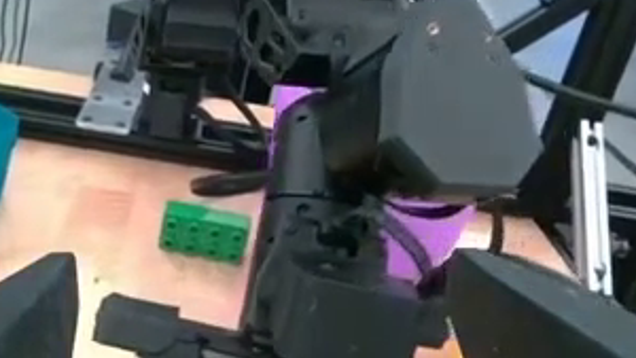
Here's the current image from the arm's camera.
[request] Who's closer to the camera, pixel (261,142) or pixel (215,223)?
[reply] Pixel (215,223).
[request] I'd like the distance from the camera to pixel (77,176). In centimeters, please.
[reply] 56.1cm.
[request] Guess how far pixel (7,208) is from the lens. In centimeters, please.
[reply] 49.5cm.
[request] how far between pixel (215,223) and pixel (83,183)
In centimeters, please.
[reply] 13.7cm.
